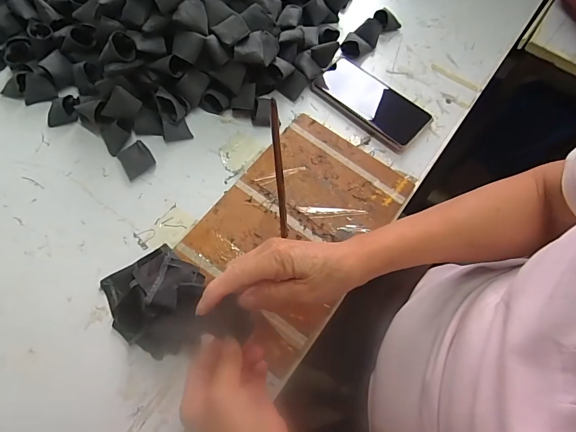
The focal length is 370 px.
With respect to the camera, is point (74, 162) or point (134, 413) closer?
point (134, 413)

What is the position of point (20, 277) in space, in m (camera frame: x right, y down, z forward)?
(-0.300, 0.068, 0.423)

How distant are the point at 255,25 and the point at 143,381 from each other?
1.401ft

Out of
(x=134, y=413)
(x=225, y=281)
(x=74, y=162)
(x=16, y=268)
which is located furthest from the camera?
(x=74, y=162)

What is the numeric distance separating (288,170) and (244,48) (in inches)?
6.25

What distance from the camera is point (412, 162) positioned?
0.486 m

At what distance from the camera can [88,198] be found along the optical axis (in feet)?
1.511

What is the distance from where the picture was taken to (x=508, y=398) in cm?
23.6

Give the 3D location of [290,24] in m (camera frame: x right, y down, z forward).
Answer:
(0.003, -0.266, 0.507)

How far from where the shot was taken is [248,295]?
1.010 feet

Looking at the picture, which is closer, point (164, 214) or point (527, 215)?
point (527, 215)

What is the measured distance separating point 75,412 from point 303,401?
1.071 feet

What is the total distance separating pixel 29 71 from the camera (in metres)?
0.504

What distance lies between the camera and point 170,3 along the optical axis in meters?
0.437

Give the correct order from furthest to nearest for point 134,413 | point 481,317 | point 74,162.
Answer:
point 74,162
point 134,413
point 481,317

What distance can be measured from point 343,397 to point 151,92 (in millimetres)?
530

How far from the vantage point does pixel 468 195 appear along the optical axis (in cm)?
35.9

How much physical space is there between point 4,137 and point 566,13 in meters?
0.858

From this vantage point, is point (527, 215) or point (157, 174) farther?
point (157, 174)

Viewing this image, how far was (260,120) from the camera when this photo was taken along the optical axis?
1.626 ft

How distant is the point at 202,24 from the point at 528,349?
18.35 inches

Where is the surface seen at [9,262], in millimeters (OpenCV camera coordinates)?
(-318, 52, 428)

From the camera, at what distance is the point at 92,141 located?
0.489 meters
